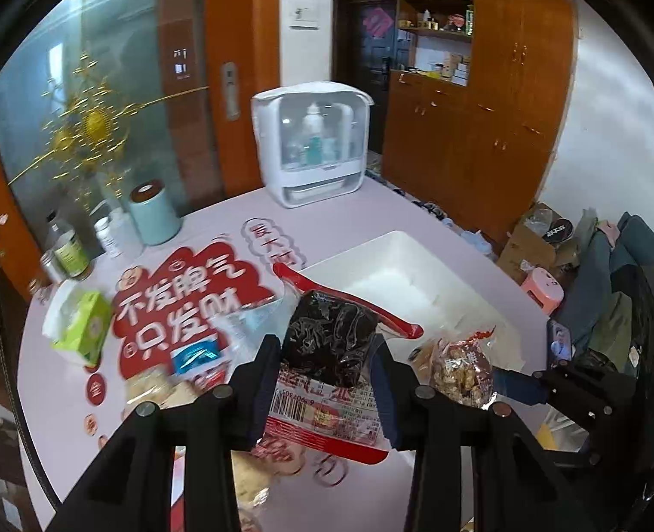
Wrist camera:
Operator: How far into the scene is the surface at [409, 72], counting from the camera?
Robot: That's 162 cm.
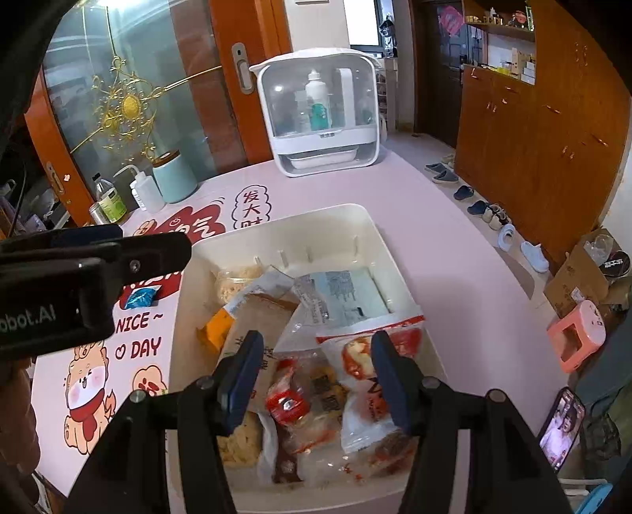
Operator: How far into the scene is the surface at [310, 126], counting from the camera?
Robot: That's 47 cm.
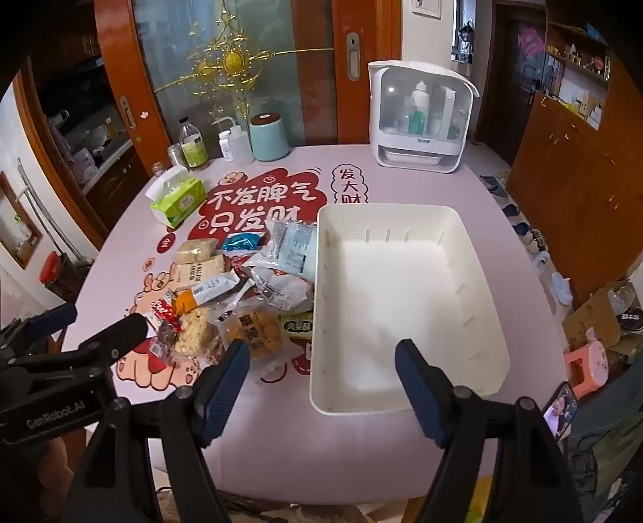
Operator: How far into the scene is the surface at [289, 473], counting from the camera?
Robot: That's 24 cm.
